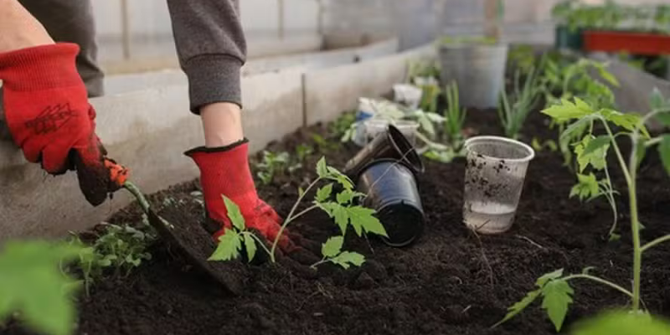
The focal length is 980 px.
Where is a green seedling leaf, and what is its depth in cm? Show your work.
Pixel: (569, 110)
Edges: (542, 112), (591, 108)
Apparent span = sqrt((591 - 542)^2 + (112 - 108)^2) = 49 px
Real span: about 4.7 cm
Depth = focal length * real span / apparent span = 980 * 4.7 / 49 = 94.0 cm
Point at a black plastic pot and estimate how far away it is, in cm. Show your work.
Pixel: (394, 200)
Edges: (376, 161), (411, 242)
Apparent span = sqrt((411 - 376)^2 + (242 - 161)^2) = 88 px
Real span: about 10.3 cm
Depth = focal length * real span / apparent span = 980 * 10.3 / 88 = 114.7 cm
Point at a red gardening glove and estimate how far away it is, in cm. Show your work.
Pixel: (237, 189)
Edges: (201, 146), (284, 249)
Apparent span = sqrt((284 - 201)^2 + (249 - 146)^2) = 132 px
Real span: about 14.7 cm
Depth = focal length * real span / apparent span = 980 * 14.7 / 132 = 109.1 cm
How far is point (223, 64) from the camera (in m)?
1.094
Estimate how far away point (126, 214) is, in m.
1.173
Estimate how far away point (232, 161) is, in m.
1.083
